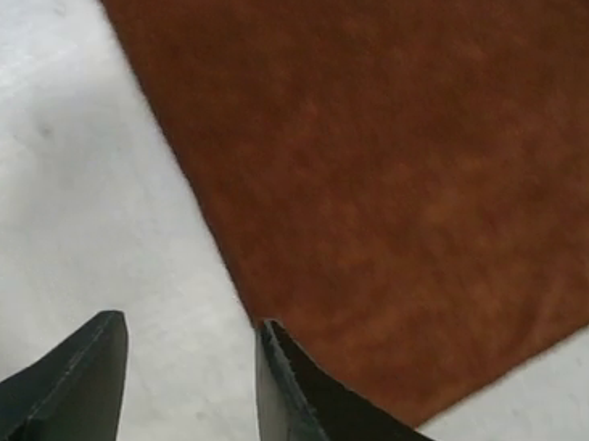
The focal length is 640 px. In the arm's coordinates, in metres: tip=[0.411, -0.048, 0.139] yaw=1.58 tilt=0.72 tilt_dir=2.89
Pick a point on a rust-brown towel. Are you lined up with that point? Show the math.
Rust-brown towel: at (435, 86)
Spot straight below the gripper: (134, 242)
Gap right in the image: about 0.137 m
Gap up in the image: about 0.069 m
Image right, in the arm's axes = (cos(yaw), sin(yaw)) = (cos(1.58), sin(1.58)) = (-0.009, 1.000)
Image up, in the arm's axes = (-sin(yaw), cos(yaw)) = (-1.000, -0.009)
Move = gap right * image right + gap up * image up = 0.137 * (-0.009, 1.000) + 0.069 * (-1.000, -0.009) = (-0.070, 0.136) m
Goal = tip + move = (0.411, -0.048) + (-0.070, 0.136) = (0.341, 0.088) m
Distance to move = sqrt((-0.070)^2 + 0.136^2) = 0.153 m
Lined up (within 0.02 m)? 0.153 >= 0.02, so no
